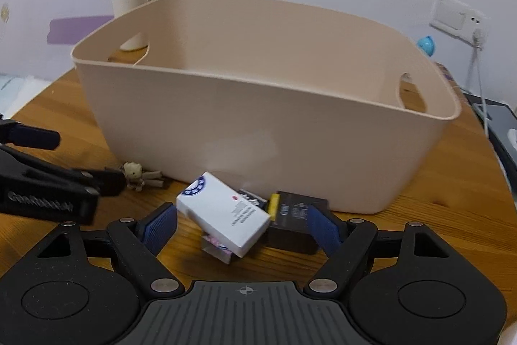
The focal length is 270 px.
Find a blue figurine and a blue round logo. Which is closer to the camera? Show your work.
Blue figurine: pixel (427, 44), depth ~ 45.0 cm
Blue round logo: pixel (200, 185), depth ~ 18.4 cm
Comparison: 18.4 < 45.0
Answer: blue round logo
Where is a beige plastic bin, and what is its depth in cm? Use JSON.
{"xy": [269, 123], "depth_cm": 14.9}
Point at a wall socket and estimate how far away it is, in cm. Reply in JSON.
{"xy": [459, 19], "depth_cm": 43.4}
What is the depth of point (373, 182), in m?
0.170
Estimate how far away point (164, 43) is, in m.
0.311
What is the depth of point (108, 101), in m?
0.170
